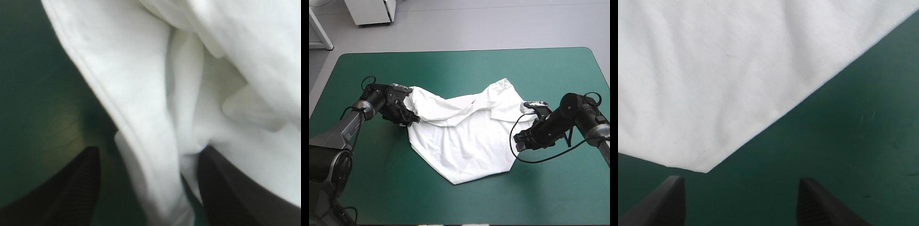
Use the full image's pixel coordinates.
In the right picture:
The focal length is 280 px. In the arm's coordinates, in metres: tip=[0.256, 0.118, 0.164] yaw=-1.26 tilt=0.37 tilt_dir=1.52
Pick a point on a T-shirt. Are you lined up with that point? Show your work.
T-shirt: at (693, 85)
Going straight down, the gripper lands at: (780, 141)
Gap right in the image ≈ -0.070 m
Gap up in the image ≈ 0.036 m
Image right, in the arm's axes = (cos(yaw), sin(yaw)) = (cos(-1.26), sin(-1.26)) = (0.306, -0.952)
Image up, in the arm's axes = (-sin(yaw), cos(yaw)) = (0.952, 0.306)
Move = gap right · image right + gap up · image up = -0.070 · (0.306, -0.952) + 0.036 · (0.952, 0.306) = (0.013, 0.078) m
Goal = tip + move = (0.256, 0.118) + (0.013, 0.078) = (0.269, 0.196) m
Length of the move = √(0.013² + 0.078²) = 0.079 m
Lined up (within 0.02 m)? 0.079 ≥ 0.02, so no
